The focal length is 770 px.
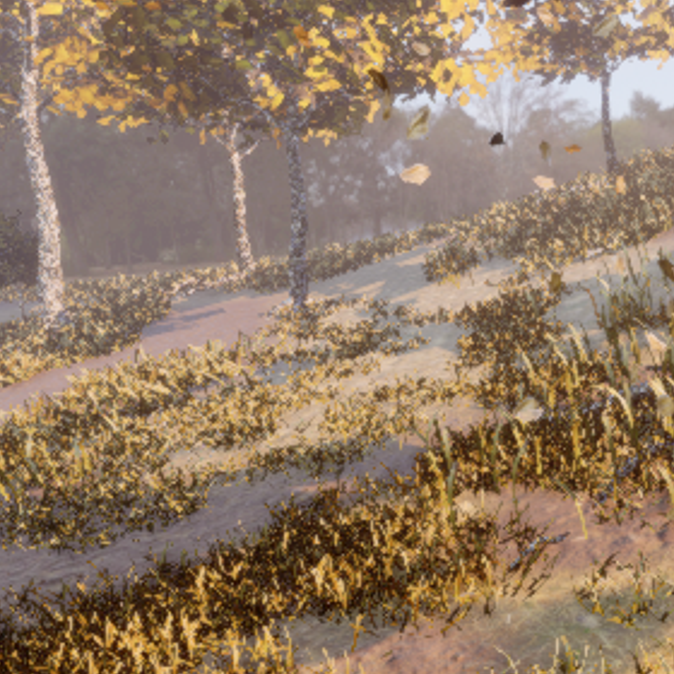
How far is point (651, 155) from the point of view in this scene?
36841mm

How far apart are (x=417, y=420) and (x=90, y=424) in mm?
10092

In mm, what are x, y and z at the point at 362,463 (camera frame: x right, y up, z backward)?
(492, -2199, -13038)

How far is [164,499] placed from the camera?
13726 millimetres

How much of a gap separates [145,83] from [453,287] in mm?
13762

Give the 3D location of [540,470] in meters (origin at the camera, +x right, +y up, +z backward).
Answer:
(2.75, -1.81, -9.90)

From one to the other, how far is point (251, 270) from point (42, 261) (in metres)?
11.2

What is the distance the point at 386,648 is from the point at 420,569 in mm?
1310

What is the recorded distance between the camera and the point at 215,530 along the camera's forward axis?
1180cm

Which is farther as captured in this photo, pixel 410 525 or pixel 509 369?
pixel 509 369

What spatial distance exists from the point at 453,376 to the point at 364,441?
13.1ft

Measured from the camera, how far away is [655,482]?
8.72m

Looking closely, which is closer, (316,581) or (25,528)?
(316,581)

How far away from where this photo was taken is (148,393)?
2388cm

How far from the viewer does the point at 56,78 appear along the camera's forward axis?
44.3 m

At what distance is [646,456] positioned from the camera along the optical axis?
8.99 m

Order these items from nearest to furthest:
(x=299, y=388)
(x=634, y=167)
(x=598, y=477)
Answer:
(x=598, y=477) → (x=299, y=388) → (x=634, y=167)

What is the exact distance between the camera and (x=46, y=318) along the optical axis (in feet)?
154

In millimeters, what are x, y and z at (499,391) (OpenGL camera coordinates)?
(3074, -1048, -14026)

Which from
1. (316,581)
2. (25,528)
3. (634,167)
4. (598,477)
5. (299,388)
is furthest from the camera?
(634,167)

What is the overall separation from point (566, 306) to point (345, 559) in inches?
518

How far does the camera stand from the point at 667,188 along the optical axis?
28.2 metres

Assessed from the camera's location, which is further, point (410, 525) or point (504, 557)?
point (410, 525)
